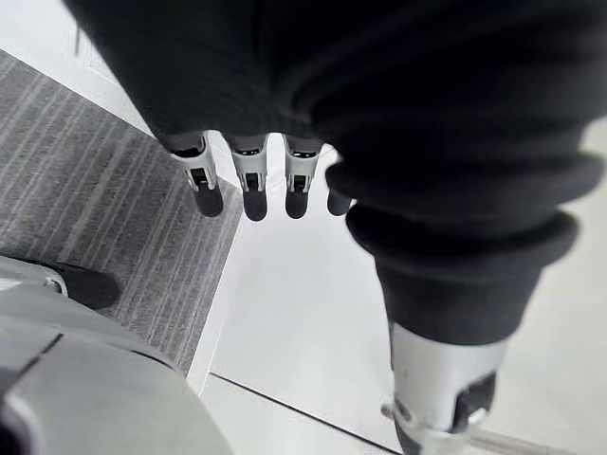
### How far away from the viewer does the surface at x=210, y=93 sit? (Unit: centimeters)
6.8 centimeters.

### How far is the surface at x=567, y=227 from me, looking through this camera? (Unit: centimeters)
6.0 centimeters.

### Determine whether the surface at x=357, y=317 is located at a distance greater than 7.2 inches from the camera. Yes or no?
Yes.

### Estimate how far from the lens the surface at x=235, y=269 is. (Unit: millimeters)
573 millimeters.

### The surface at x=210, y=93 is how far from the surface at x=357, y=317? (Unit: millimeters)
267 millimeters.

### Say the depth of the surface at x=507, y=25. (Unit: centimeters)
3.9 centimeters.

